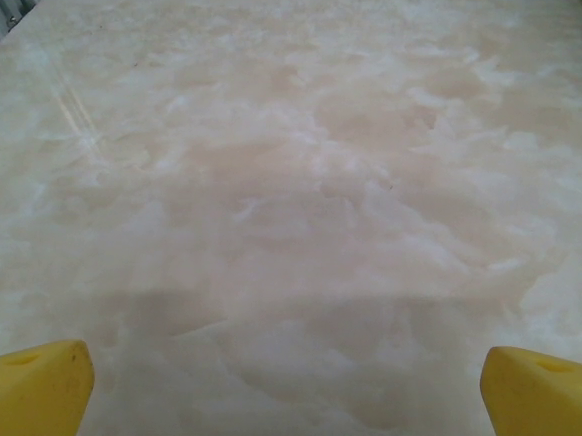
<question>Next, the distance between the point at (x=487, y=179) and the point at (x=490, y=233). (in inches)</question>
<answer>1.4 in</answer>
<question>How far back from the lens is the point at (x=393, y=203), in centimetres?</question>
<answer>19.2 cm</answer>
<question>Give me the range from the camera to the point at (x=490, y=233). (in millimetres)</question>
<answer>178 mm</answer>
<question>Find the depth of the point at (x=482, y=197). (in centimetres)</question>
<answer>19.2 cm</answer>
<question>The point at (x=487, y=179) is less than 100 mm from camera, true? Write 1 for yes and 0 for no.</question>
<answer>0</answer>
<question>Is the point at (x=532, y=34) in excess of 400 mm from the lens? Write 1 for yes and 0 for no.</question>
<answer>0</answer>
